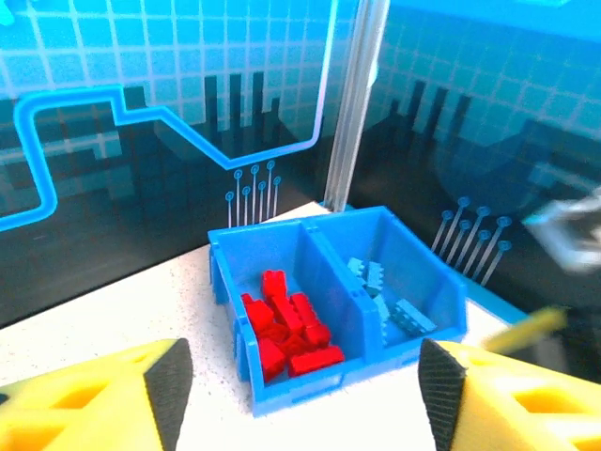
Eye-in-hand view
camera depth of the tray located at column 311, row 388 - 16.6 inches
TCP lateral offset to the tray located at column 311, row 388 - right 0.3 inches
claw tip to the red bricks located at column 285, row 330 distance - 16.7 inches
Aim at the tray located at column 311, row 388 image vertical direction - down
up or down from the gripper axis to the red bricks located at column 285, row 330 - down
